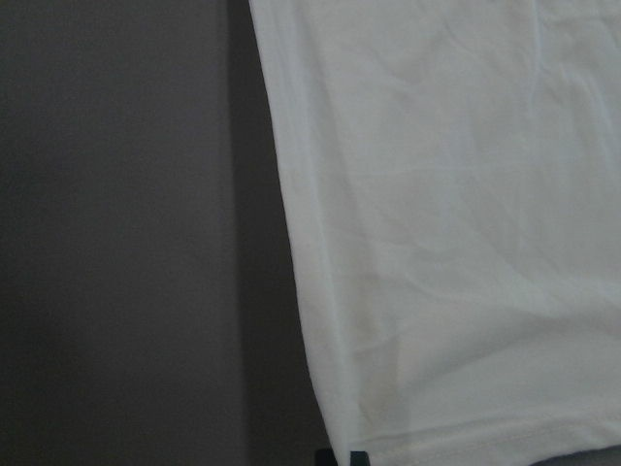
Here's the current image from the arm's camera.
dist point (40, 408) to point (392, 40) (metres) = 0.229
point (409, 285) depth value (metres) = 0.206
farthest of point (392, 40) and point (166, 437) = point (392, 40)
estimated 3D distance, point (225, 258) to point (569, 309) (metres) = 0.160
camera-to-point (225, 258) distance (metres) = 0.200
